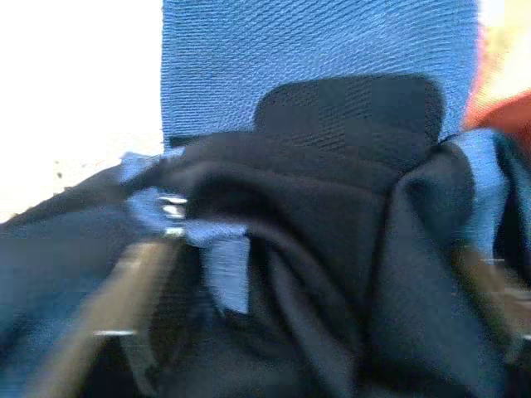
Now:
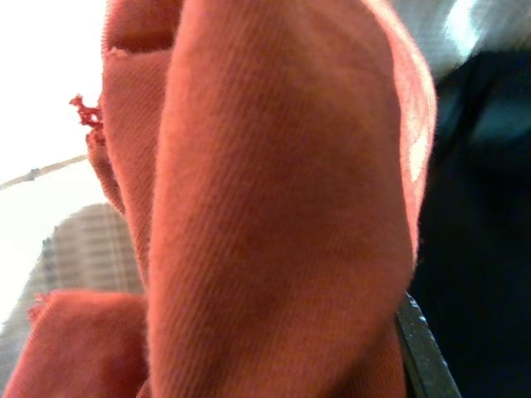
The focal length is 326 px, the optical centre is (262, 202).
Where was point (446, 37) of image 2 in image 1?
out of view
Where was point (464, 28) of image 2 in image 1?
out of view
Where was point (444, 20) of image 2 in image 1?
out of view
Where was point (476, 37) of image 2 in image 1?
out of view
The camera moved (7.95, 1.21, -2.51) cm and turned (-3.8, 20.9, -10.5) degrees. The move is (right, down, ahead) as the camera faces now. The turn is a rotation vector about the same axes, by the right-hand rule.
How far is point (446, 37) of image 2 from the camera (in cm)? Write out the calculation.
Match in image 1: out of view, so can't triangulate
Estimated depth ≈ 20.5 cm
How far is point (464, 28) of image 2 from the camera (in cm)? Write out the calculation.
Match in image 1: out of view, so can't triangulate
Estimated depth ≈ 20.8 cm
